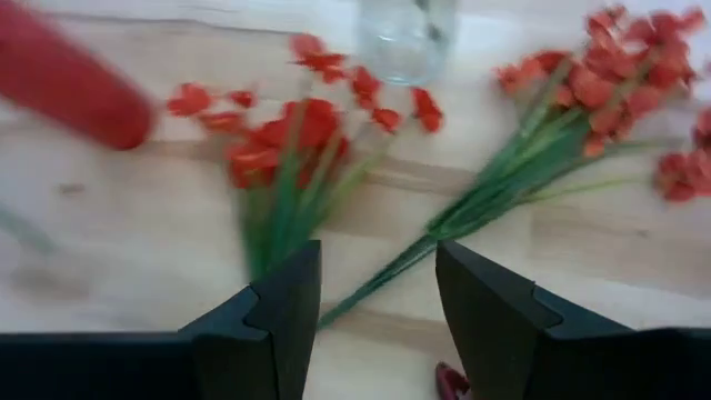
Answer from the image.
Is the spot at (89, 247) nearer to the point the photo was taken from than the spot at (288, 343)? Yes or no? no
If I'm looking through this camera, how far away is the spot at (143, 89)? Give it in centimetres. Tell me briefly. Somewhere near 29.4 cm.
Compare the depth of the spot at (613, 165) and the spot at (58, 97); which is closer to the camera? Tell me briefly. Closer: the spot at (58, 97)
